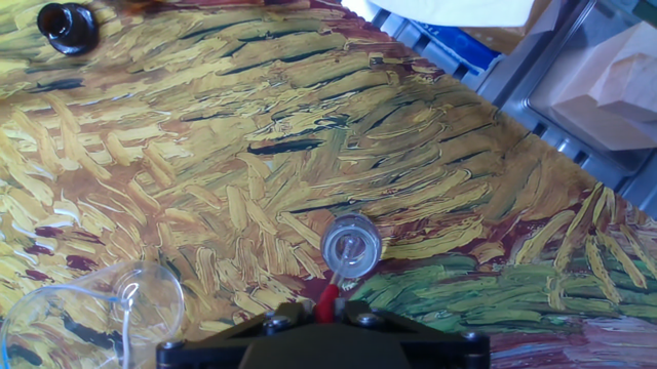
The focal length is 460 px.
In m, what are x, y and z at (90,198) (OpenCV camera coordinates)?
(-0.208, 0.016, 0.402)

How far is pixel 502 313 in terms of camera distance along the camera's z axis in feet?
1.249

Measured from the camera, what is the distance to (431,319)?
38.5 centimetres

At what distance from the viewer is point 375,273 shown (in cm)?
38.7

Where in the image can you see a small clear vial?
[352, 246]

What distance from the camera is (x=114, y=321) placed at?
402 mm

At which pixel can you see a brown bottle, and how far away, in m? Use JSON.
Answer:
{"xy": [70, 25], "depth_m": 0.383}

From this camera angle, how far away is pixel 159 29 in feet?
1.298

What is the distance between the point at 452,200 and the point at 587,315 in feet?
0.465

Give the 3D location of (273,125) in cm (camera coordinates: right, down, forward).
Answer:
(-4.9, -4.6, 39.2)

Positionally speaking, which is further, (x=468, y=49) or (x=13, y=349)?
(x=13, y=349)

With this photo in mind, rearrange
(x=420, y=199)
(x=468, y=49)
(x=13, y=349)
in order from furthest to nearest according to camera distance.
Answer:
(x=13, y=349) > (x=420, y=199) > (x=468, y=49)

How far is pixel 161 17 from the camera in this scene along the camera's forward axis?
15.56 inches

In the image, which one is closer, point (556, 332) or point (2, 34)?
point (556, 332)

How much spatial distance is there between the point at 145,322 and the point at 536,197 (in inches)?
13.57

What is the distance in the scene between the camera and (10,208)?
40.7 centimetres

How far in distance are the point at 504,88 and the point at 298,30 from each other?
0.580 ft

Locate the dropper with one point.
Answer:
[327,297]

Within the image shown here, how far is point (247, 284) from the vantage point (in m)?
0.394

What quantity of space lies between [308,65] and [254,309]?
0.211 metres
